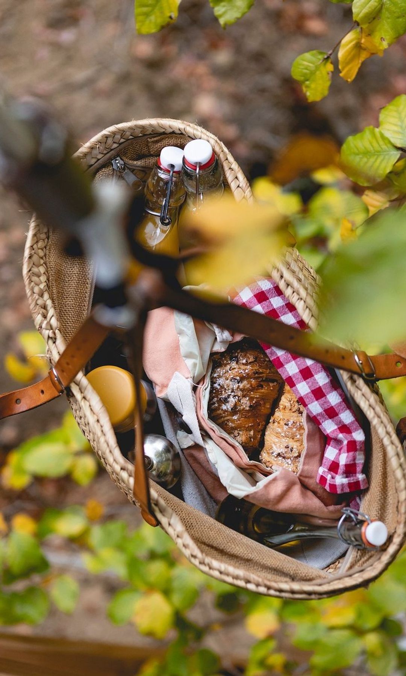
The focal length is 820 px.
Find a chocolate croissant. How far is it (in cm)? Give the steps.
Pixel: (243, 393)
Edge pixels: (242, 340), (247, 453)
Size in pixels = √((247 − 242)² + (453 − 340)²) = 113 px
Real size ≈ 13.2 cm
Distance from the camera = focal length × real size / size in pixels = 820 × 13.2 / 113 = 95.8 cm
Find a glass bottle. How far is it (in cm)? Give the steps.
Pixel: (297, 530)
Edge pixels: (216, 517), (386, 536)
Size in pixels = √((386 − 216)² + (536 − 517)²) = 171 px
Real size ≈ 19.4 cm
Distance from the camera = focal length × real size / size in pixels = 820 × 19.4 / 171 = 93.0 cm
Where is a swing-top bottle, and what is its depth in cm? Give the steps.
Pixel: (163, 203)
Edge pixels: (156, 252), (171, 145)
Size in pixels = √((171 − 156)² + (252 − 145)²) = 108 px
Real size ≈ 12.7 cm
Distance from the camera = focal length × real size / size in pixels = 820 × 12.7 / 108 = 96.4 cm
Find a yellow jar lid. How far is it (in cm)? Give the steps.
Pixel: (115, 392)
Edge pixels: (100, 366), (130, 418)
Size in pixels = √((130 − 100)² + (418 − 366)²) = 60 px
Real size ≈ 6.7 cm
Distance from the camera = focal length × real size / size in pixels = 820 × 6.7 / 60 = 91.6 cm
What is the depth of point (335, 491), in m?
0.897
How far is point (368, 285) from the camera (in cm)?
43.1
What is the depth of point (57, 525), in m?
1.121
